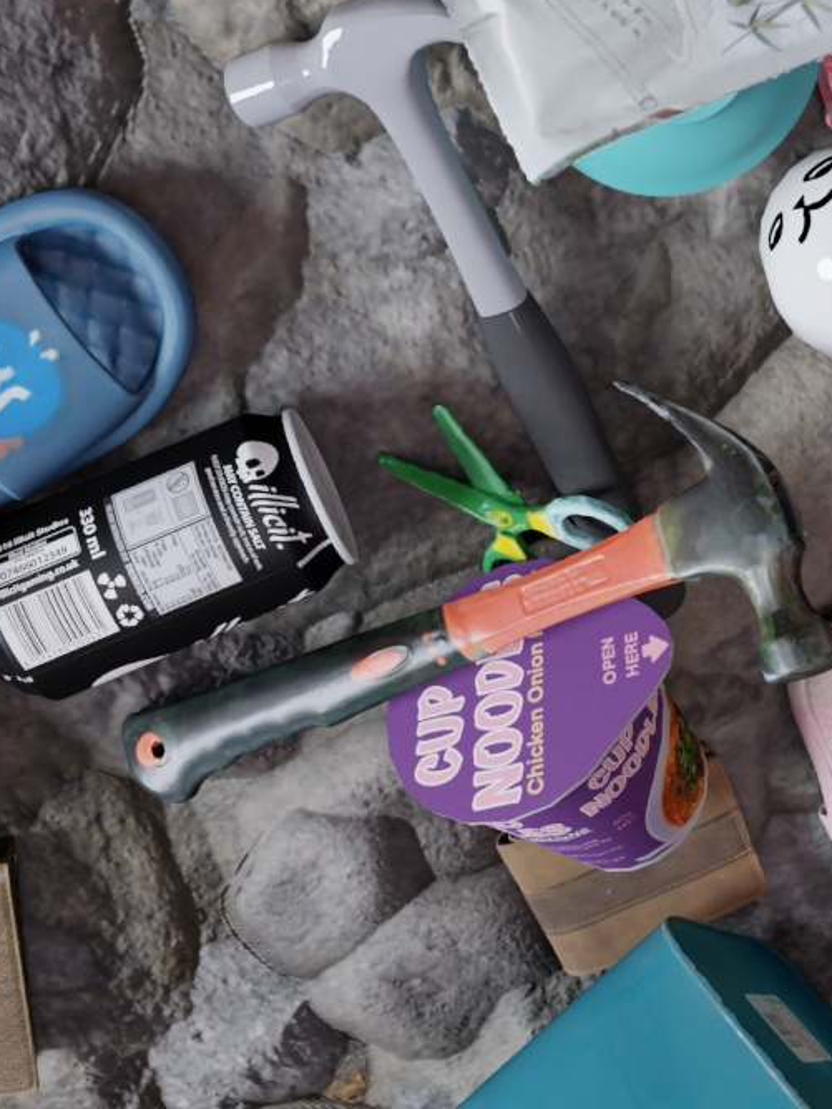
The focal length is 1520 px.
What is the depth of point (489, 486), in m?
0.66
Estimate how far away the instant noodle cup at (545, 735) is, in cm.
68.5
